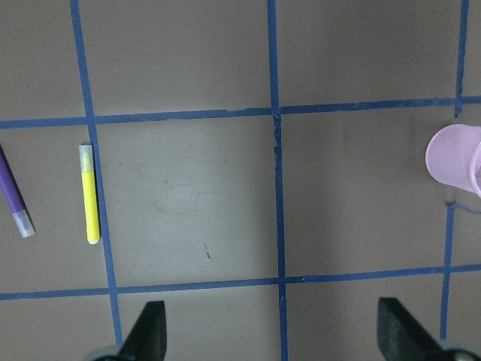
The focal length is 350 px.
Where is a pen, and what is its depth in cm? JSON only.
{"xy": [84, 150], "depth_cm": 45.2}
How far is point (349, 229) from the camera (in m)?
0.49
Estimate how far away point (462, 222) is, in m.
0.49
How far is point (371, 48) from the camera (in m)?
0.44
